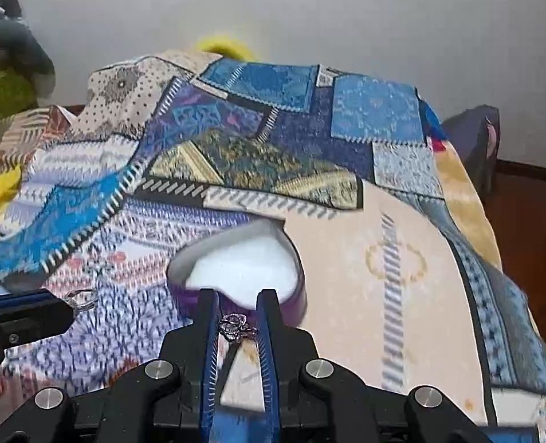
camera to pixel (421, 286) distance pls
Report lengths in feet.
Somewhere near 0.8 feet.

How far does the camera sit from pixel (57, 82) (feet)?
Its depth is about 4.8 feet.

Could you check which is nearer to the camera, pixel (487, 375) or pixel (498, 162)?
Closer: pixel (487, 375)

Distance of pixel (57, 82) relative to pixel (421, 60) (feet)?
About 5.7 feet.

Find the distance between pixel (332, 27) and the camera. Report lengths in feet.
It's about 4.1 feet away.

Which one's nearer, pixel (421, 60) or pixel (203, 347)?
Should be pixel (203, 347).

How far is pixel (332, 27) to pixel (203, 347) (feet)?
Just about 4.7 feet.

